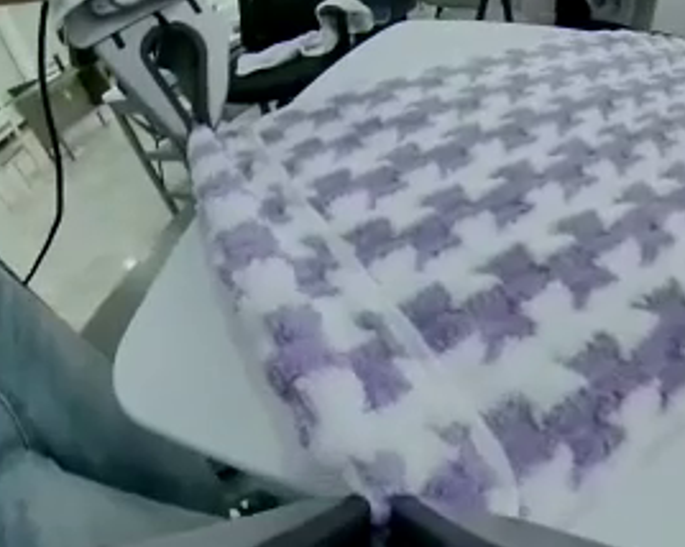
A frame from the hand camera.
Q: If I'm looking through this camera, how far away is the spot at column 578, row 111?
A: ~27.7 centimeters
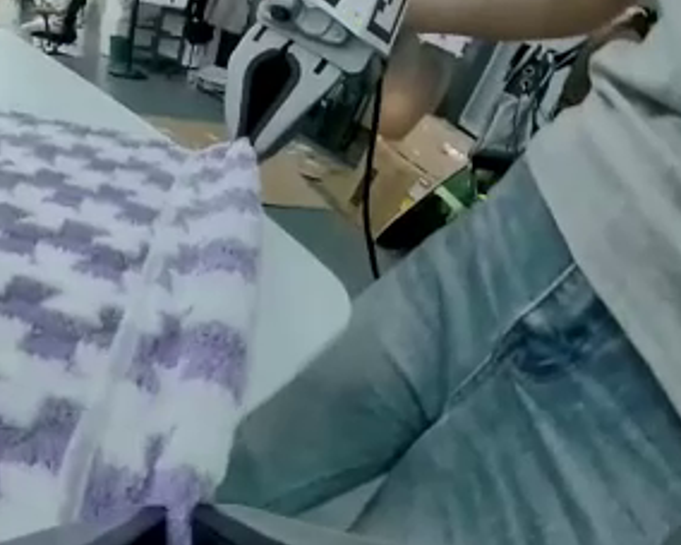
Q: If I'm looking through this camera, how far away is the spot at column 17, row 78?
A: ~33.7 centimeters
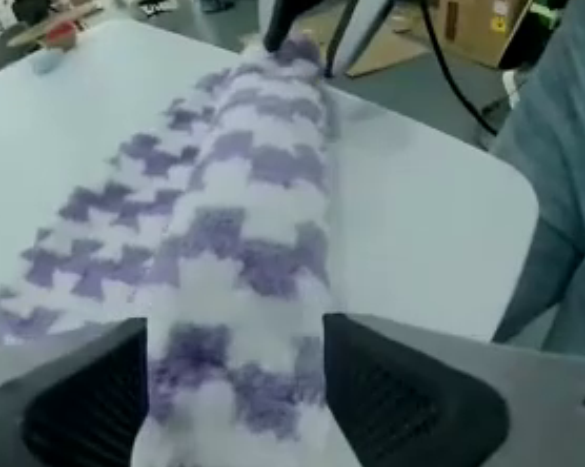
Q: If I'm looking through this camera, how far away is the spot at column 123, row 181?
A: ~24.4 centimeters
